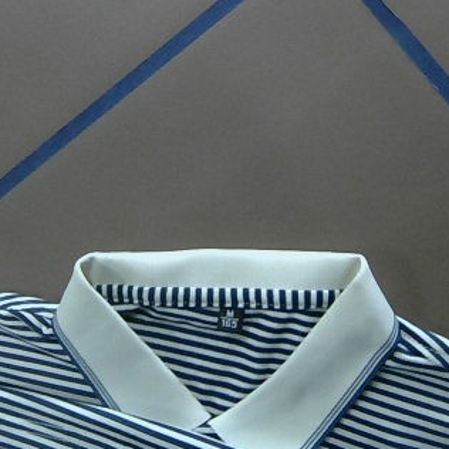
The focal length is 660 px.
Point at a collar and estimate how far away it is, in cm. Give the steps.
Position in the image: (283, 418)
Edges: (69, 347), (383, 357)
Size in the image = sqrt((383 - 69)**2 + (357 - 347)**2) = 314 px
True size ~ 16.3 cm
Distance = focal length * true size / size in the image = 660 * 16.3 / 314 = 34.3 cm
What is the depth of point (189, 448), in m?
0.321
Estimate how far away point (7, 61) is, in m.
0.407
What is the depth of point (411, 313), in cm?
35.8
